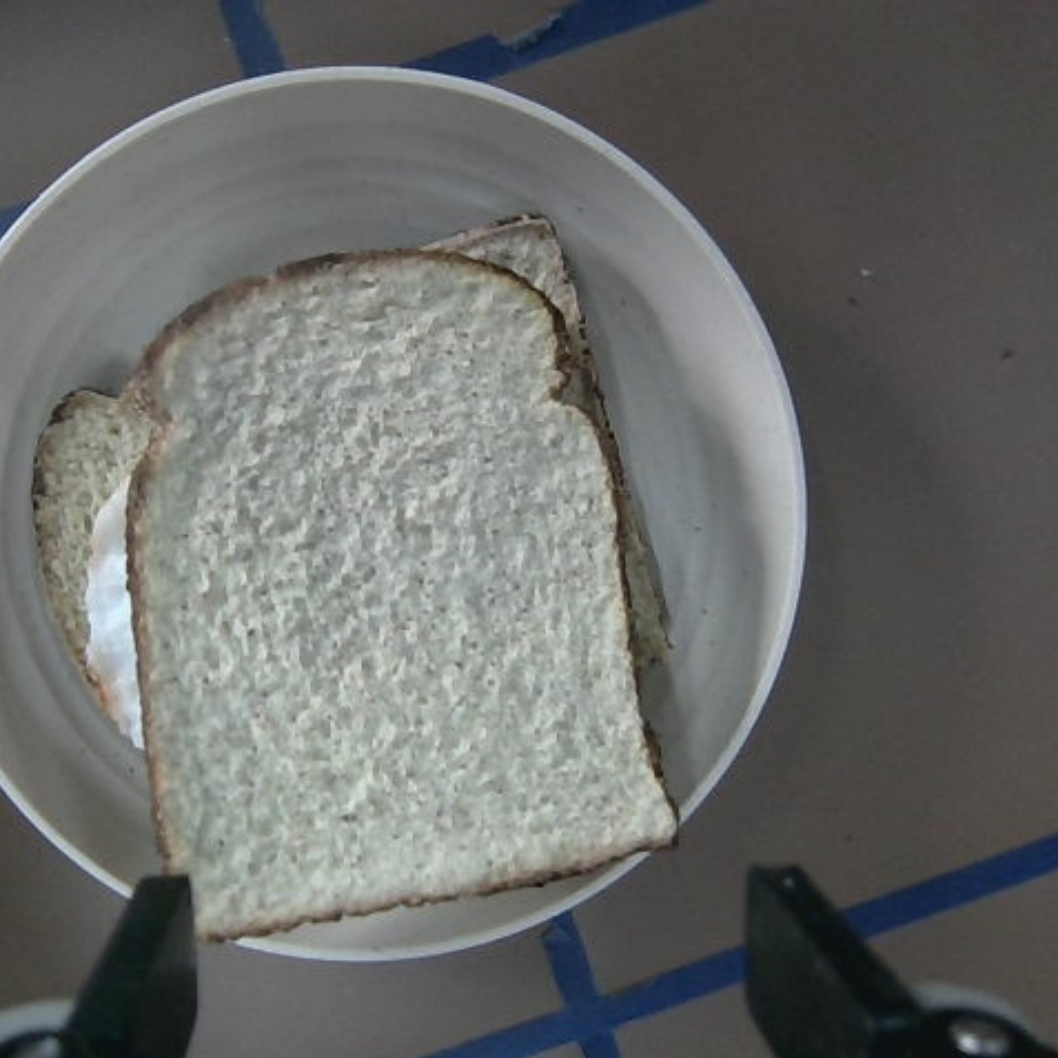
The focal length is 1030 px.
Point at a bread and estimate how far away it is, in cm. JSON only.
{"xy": [380, 615], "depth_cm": 21.1}
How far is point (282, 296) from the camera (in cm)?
20.8
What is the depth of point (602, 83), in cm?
24.6
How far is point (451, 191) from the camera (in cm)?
23.6
